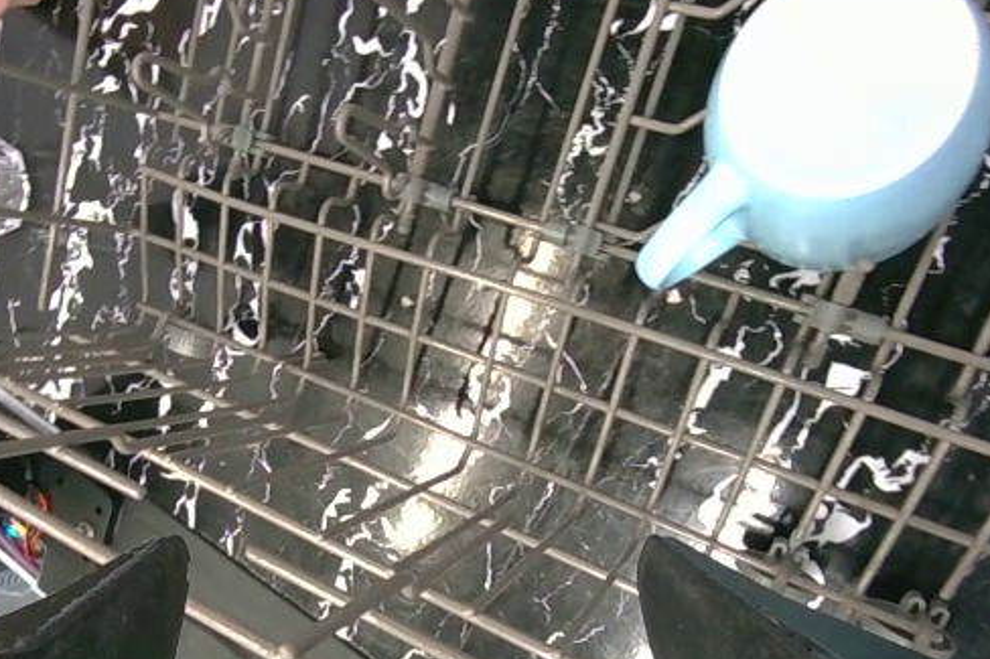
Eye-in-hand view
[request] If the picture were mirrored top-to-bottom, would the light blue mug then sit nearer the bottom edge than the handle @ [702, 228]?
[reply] yes
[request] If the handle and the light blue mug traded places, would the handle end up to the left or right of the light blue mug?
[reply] right
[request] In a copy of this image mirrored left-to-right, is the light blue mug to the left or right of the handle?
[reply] left
